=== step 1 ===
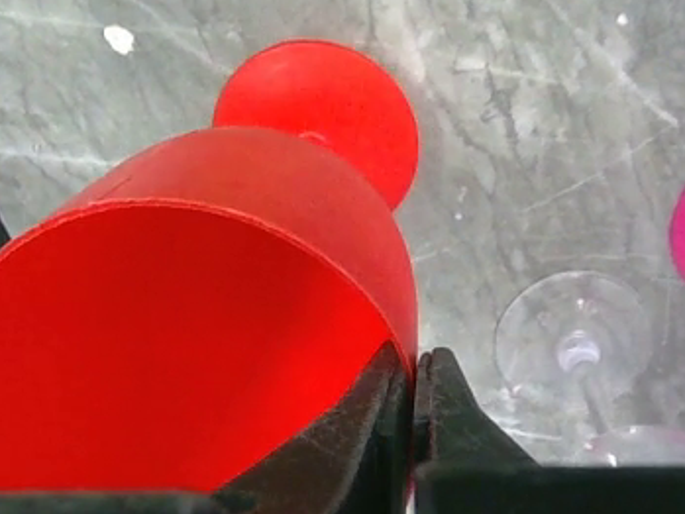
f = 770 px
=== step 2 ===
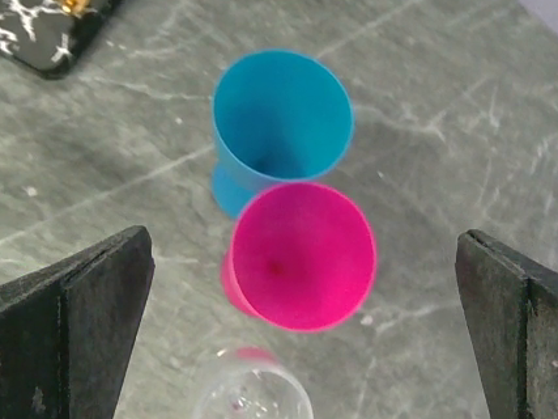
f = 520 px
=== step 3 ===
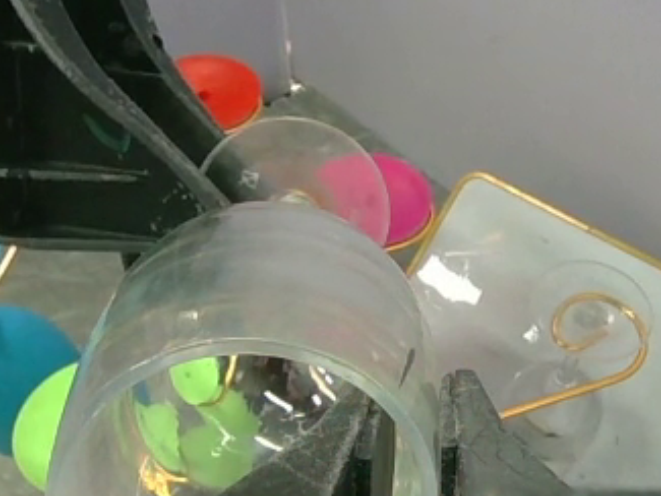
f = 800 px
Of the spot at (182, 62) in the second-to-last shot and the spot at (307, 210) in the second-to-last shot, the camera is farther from the spot at (182, 62) in the second-to-last shot.
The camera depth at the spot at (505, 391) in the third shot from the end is thirty-four centimetres.
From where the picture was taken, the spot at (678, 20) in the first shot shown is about twenty-seven centimetres away.
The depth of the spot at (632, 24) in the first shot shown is twenty-seven centimetres.
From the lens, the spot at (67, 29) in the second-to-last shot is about forty-four centimetres away.
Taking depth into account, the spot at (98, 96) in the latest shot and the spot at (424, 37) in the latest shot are fifty-nine centimetres apart.
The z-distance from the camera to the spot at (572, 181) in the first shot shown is thirty centimetres.
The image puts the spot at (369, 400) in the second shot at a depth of forty-four centimetres.
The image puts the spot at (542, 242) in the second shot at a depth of forty-nine centimetres.
